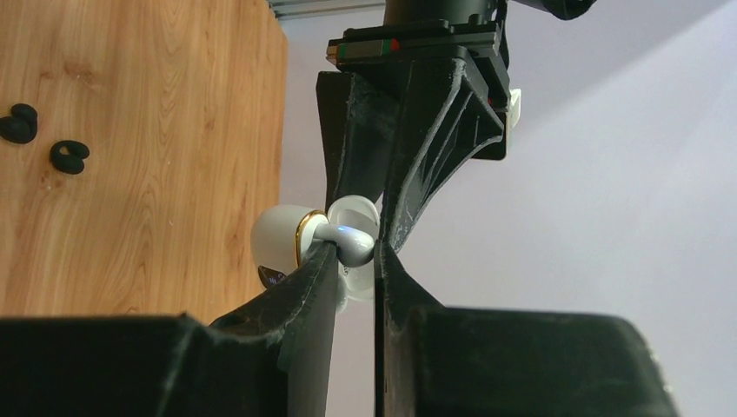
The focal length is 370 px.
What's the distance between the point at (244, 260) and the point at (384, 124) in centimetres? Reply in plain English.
The distance is about 43.6 centimeters.
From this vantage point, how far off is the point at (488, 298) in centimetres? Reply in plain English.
Estimated at 61.1 centimeters.
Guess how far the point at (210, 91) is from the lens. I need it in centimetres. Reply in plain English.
It's roughly 47.8 centimeters from the lens.
